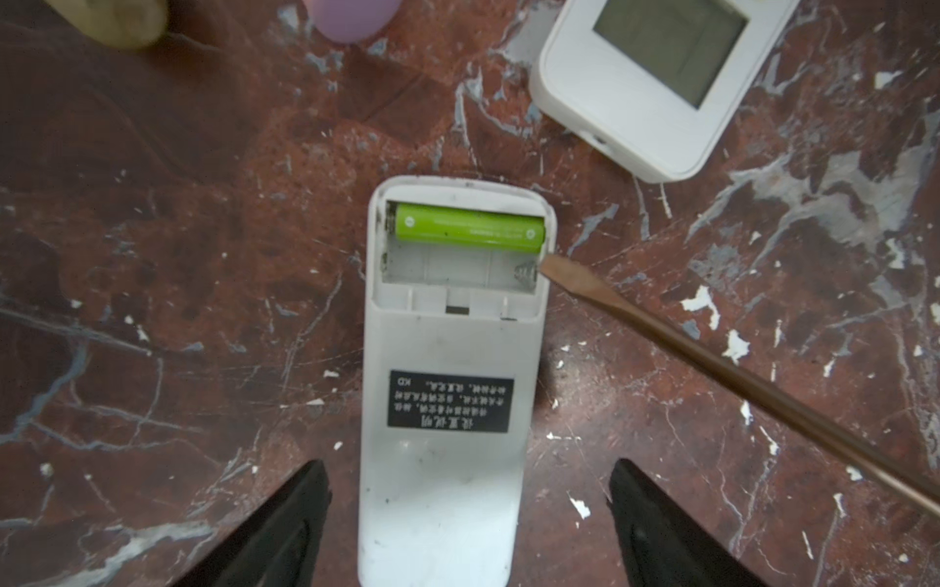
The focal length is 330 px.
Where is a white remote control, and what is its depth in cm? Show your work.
Pixel: (442, 483)
Edge pixels: (362, 380), (535, 386)
Span in pixels = √((535 − 362)² + (386 − 380)²) = 173 px
Physical span ≈ 5.2 cm
Distance from the camera = focal length × physical span / span in pixels = 330 × 5.2 / 173 = 9.9 cm
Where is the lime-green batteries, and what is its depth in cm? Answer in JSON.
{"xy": [468, 234], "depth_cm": 9.3}
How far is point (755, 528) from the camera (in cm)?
13.9
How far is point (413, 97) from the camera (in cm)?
10.0
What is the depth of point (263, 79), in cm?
9.6
